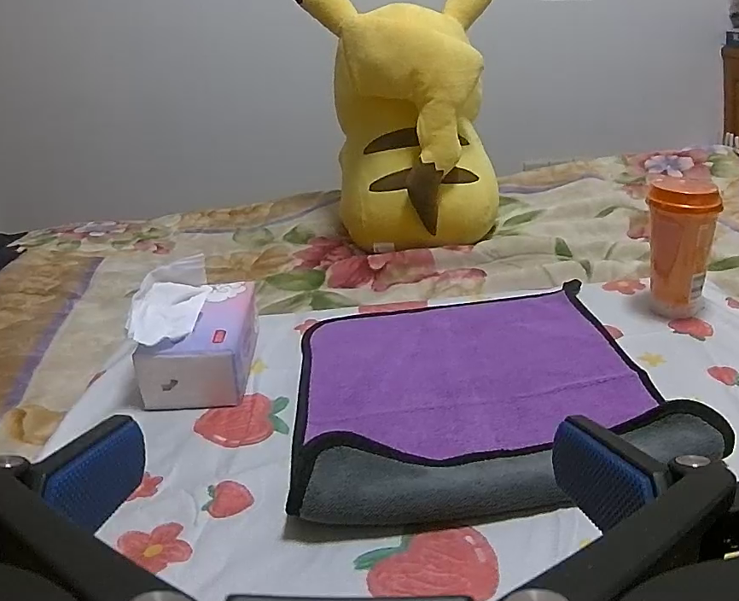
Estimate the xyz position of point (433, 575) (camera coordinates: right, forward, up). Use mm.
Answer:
(37, 339, -158)

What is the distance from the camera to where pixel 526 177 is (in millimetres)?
1136

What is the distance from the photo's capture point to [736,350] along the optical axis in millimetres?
528

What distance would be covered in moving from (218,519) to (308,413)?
0.434ft

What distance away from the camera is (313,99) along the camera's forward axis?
1.779 metres

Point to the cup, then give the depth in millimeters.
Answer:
(679, 247), 571 millimeters

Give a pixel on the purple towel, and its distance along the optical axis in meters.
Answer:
(457,367), 0.555 meters

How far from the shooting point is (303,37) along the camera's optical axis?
1706 millimetres

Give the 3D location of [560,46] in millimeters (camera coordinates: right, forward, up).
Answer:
(589, 1772, 771)

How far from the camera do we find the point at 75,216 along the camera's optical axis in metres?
1.847

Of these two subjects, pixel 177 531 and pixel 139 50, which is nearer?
pixel 177 531

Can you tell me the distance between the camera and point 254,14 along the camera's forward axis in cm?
166.5

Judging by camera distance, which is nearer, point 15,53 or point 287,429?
point 287,429

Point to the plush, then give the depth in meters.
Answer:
(411,136), 0.855 meters

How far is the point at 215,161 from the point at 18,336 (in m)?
1.243

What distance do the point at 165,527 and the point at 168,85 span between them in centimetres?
161.1

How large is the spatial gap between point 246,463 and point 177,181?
61.01 inches

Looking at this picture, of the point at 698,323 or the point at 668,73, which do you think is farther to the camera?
the point at 668,73

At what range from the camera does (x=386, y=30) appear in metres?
0.790

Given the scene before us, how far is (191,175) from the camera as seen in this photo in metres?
1.837
